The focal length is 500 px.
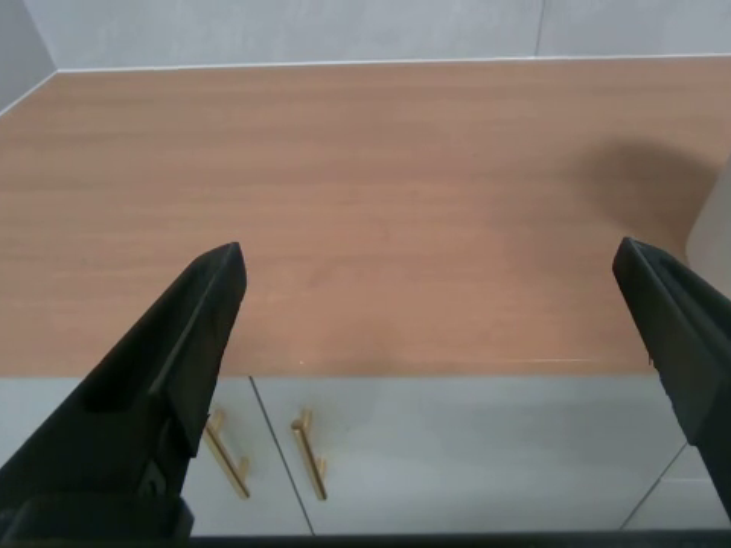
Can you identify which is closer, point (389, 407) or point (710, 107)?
point (389, 407)

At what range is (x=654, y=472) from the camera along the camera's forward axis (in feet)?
1.70

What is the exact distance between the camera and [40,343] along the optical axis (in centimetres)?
38.5

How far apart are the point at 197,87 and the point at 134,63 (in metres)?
0.14

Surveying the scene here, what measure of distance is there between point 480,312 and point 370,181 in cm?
20.9

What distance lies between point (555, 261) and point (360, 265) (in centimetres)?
16.8

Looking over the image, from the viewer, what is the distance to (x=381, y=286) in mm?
404

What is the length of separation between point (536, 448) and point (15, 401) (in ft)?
1.46

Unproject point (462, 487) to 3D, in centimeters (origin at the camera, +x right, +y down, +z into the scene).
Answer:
(11.0, 24.2, 54.3)

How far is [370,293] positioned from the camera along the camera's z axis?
1.315 ft

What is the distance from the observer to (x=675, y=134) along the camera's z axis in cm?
56.6

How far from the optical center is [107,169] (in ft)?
1.85

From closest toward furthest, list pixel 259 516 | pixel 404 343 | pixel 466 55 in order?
pixel 404 343, pixel 259 516, pixel 466 55

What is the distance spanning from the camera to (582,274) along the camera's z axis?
399 millimetres

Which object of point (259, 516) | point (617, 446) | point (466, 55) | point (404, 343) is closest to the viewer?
point (404, 343)

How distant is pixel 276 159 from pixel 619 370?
1.353ft

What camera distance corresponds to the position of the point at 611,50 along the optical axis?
2.451 feet

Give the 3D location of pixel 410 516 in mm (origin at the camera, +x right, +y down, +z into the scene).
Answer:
(59, 315, 626)

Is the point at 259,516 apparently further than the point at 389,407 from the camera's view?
Yes

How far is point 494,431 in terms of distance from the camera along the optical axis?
0.43 metres

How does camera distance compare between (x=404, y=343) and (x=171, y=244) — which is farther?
(x=171, y=244)

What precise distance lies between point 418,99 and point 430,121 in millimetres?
64

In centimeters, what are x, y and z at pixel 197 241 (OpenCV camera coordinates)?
(-15.4, -3.0, 46.0)
